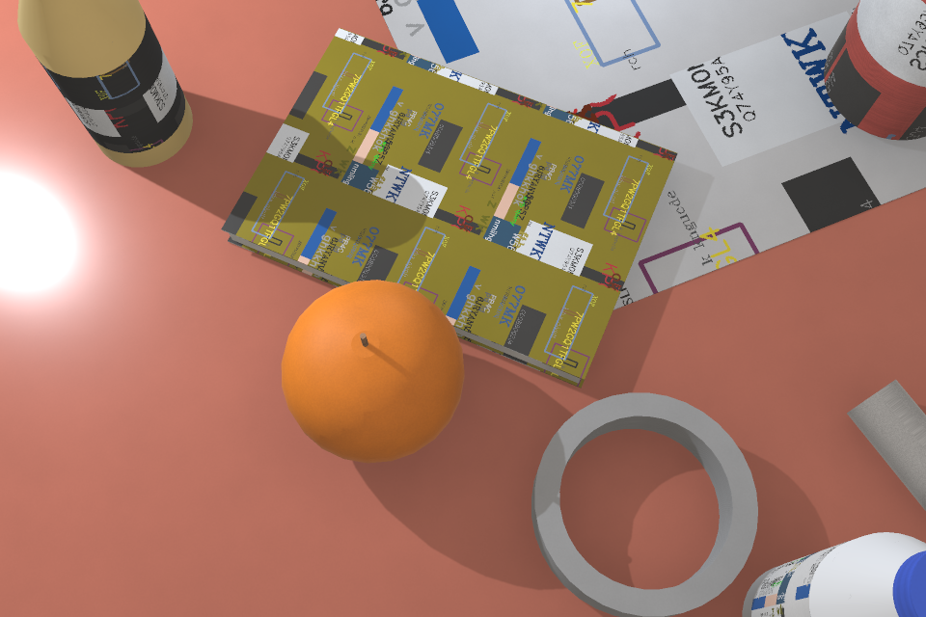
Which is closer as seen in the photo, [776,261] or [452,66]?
[776,261]

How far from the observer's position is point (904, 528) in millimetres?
442

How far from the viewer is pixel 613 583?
411 mm

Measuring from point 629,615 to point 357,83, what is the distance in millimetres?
299

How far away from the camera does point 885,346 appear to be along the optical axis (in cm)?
47.3

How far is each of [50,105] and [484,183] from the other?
0.798ft

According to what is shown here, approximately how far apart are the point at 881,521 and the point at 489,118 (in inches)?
10.75

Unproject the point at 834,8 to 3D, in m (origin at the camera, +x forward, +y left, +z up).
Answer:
(0.545, -0.211, 0.170)

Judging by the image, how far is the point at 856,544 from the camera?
0.334m

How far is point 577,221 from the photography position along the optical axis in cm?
48.2

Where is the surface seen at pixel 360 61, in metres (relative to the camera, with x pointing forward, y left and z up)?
(0.516, 0.055, 0.133)

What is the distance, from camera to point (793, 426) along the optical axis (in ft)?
1.507

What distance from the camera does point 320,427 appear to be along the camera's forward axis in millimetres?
403

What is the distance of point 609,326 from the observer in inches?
18.81

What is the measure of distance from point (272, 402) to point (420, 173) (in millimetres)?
137

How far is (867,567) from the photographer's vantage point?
0.319 m

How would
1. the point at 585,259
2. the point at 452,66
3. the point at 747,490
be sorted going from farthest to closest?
1. the point at 452,66
2. the point at 585,259
3. the point at 747,490

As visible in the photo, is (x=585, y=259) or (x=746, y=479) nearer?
(x=746, y=479)

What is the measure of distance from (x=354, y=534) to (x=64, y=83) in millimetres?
247

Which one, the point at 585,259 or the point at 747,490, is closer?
the point at 747,490

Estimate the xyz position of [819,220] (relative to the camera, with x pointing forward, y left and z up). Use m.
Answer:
(0.497, -0.184, 0.046)

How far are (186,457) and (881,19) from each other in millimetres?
387

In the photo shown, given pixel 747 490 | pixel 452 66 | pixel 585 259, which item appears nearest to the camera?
pixel 747 490
